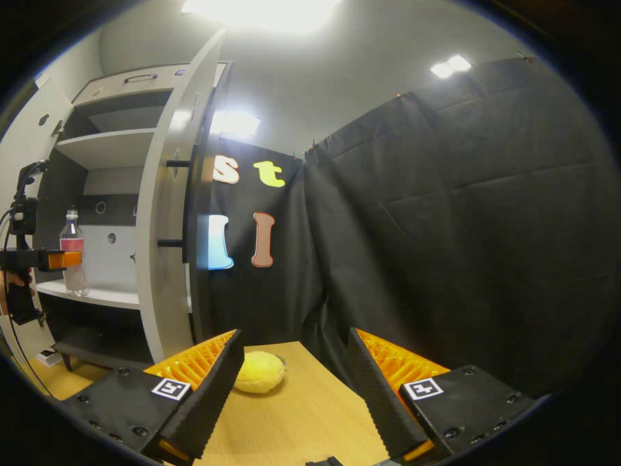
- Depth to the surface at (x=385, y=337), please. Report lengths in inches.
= 33.6
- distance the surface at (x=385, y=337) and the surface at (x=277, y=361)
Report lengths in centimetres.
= 54.0
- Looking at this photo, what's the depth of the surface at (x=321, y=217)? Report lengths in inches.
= 49.0
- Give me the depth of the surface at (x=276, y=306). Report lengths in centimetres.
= 107.8
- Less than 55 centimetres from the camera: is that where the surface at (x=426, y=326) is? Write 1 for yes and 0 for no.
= 0
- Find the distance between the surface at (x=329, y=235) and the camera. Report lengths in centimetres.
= 118.8
